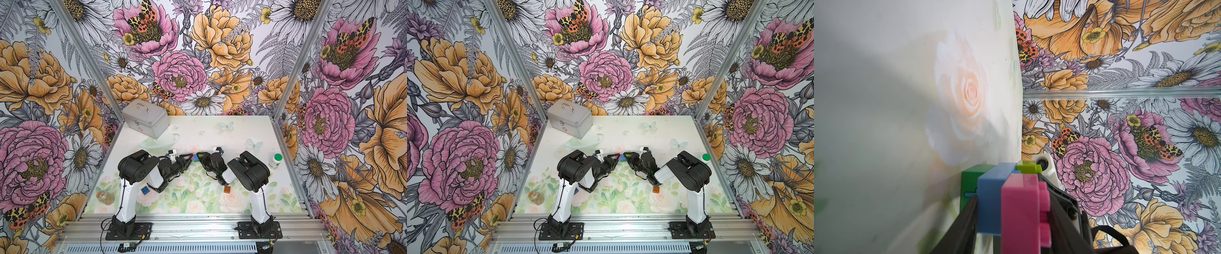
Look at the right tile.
Along the viewing direction, how far away is the lime brick @ (1026, 165)? Tell me briefly. -> Around 14.5 centimeters.
Along the viewing direction, how far away is the pink brick @ (1021, 211)? Tell me briefly. -> Around 6.5 centimeters.
Which way is the lime brick @ (1026, 165) from the gripper, left or right? Answer in a sentence. -> I'd say right.
